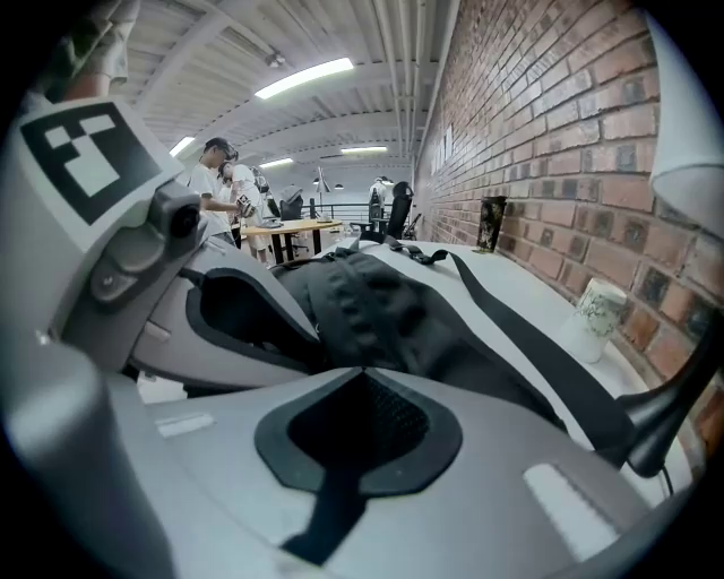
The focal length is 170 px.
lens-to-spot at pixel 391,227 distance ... 67 inches
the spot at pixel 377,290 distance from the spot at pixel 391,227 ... 66 inches
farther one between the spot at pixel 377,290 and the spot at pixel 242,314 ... The spot at pixel 377,290
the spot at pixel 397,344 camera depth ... 5 inches
